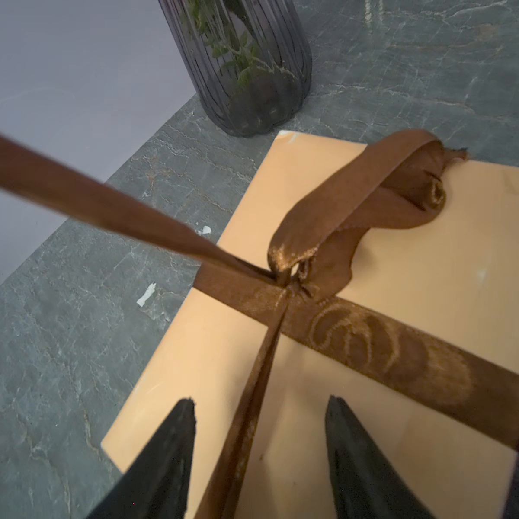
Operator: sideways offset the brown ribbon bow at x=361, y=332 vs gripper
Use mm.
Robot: Right: 38 millimetres.
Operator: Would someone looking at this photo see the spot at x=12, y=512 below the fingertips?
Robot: Yes.
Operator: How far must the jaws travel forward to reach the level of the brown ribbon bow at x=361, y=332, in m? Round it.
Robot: 0.02 metres.
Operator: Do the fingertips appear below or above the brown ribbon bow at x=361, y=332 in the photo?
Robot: Below.
